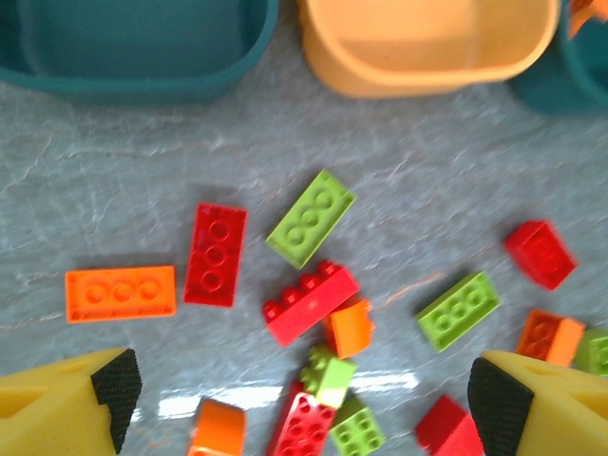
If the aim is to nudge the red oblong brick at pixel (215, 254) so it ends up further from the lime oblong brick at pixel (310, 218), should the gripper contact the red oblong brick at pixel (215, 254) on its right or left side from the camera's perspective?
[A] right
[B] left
[A]
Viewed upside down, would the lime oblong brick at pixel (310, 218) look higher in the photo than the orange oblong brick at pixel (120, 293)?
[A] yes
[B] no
[B]
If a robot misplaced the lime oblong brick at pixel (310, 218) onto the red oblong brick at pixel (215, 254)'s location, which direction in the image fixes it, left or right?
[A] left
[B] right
[B]
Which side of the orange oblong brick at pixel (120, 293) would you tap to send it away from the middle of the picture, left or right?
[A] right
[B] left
[A]
